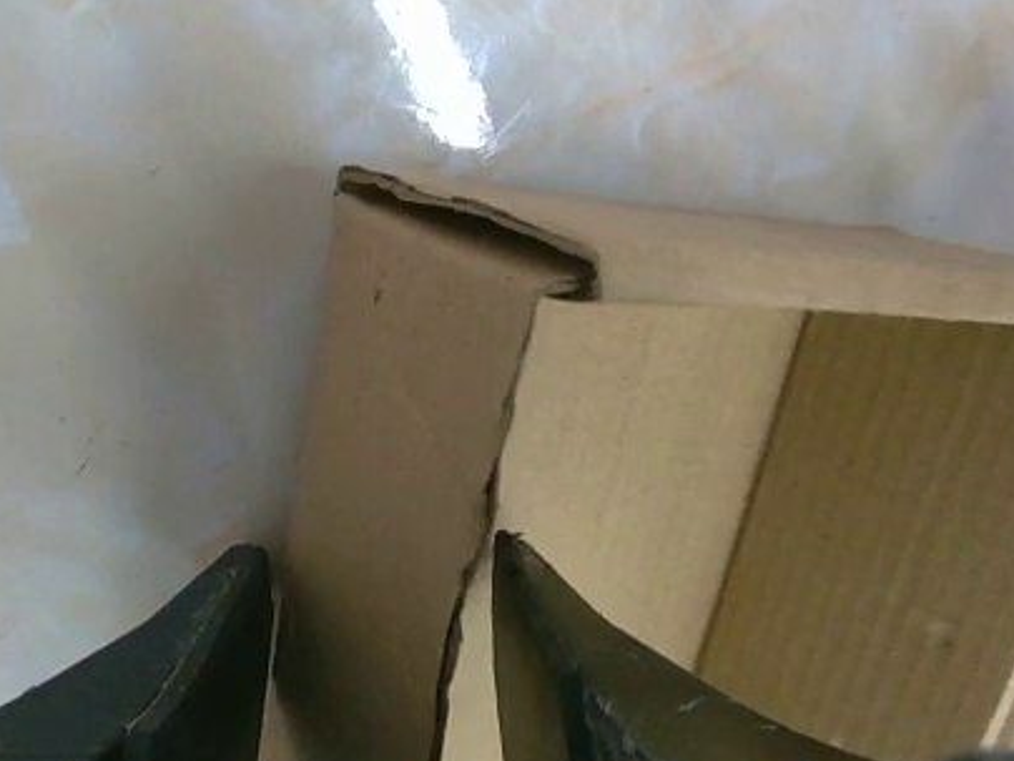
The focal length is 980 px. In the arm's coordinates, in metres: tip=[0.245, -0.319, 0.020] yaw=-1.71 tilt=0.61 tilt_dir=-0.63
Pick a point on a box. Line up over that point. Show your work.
Box: at (844, 463)
Going straight down, the gripper lands at: (360, 543)
Offset right in the image ≈ 0.083 m
Offset up in the image ≈ 0.007 m
Image right, in the arm's axes = (cos(yaw), sin(yaw)) = (cos(-1.71), sin(-1.71)) = (-0.139, -0.990)
Image up, in the arm's axes = (-sin(yaw), cos(yaw)) = (0.990, -0.139)
Move = offset right × image right + offset up × image up = 0.083 × (-0.139, -0.990) + 0.007 × (0.990, -0.139) = (-0.005, -0.083) m
Goal = tip + move = (0.245, -0.319) + (-0.005, -0.083) = (0.240, -0.402) m
Distance to move = √((-0.005)² + (-0.083)²) = 0.083 m
Lined up before the move (within 0.02 m)? 0.083 ≥ 0.02, so no
